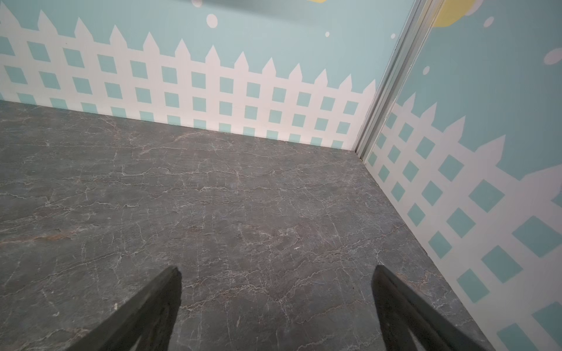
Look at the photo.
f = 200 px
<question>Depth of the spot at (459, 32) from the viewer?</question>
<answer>about 32 cm</answer>
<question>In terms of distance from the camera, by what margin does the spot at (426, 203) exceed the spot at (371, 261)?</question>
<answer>about 9 cm</answer>
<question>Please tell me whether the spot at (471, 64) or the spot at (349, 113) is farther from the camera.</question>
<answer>the spot at (349, 113)</answer>
